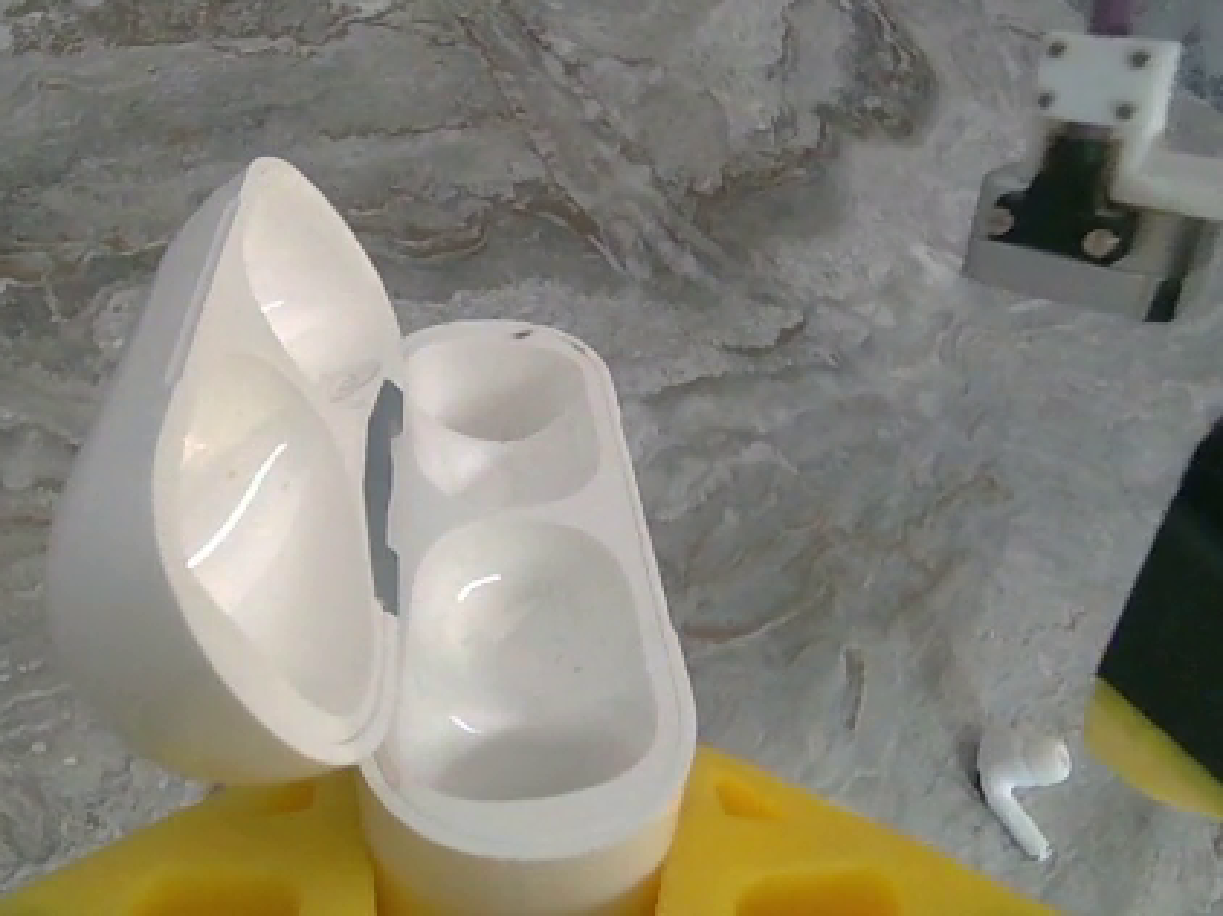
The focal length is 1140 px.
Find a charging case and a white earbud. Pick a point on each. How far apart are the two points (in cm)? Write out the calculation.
Charging case: at (349, 546), depth ≈ 7.5 cm
White earbud: at (1012, 758), depth ≈ 30.3 cm
Gap across the image ≈ 17.2 cm
Depth gap = 30.3 − 7.5 = 22.8 cm
Total distance = √(gap across the image² + depth gap²) = √(17.2² + 22.8²) = 28.6 cm
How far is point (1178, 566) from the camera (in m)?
0.194
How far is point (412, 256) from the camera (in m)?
0.343
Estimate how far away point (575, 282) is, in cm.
36.0
